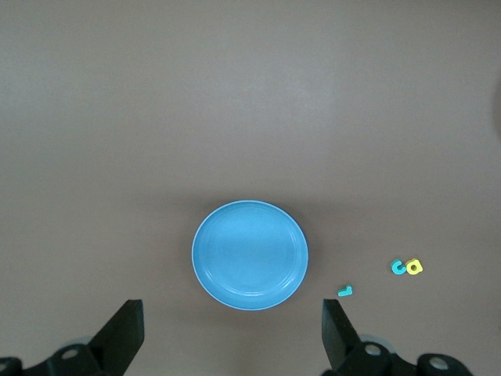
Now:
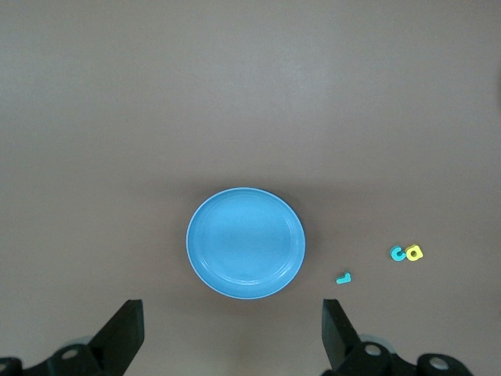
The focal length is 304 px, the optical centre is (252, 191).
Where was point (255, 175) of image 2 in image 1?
[260, 188]
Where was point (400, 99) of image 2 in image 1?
[400, 118]
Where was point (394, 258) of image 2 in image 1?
[395, 272]
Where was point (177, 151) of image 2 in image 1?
[185, 164]
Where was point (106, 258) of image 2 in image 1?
[112, 268]
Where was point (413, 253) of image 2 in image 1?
[413, 267]
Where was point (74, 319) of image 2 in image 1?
[77, 329]
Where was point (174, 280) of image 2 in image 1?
[178, 291]
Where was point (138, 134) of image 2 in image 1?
[147, 147]
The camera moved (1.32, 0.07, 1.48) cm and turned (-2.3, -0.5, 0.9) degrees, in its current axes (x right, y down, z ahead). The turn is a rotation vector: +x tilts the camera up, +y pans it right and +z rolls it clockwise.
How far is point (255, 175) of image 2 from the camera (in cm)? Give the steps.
Match in image 1: (260, 188)
Lens distortion: small
With the camera's turn undone = (260, 188) rotated by (2.3, 0.5, -0.9) degrees = (263, 176)
Parallax in x = 263 - 255 = 8 px, too small to triangulate
Depth ~ 50.1 cm
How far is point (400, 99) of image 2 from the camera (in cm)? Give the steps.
Match in image 1: (400, 118)
Lens distortion: small
With the camera's turn undone = (400, 118) rotated by (2.3, 0.5, -0.9) degrees = (404, 102)
Parallax in x = 404 - 400 = 4 px, too small to triangulate
Depth ~ 46.4 cm
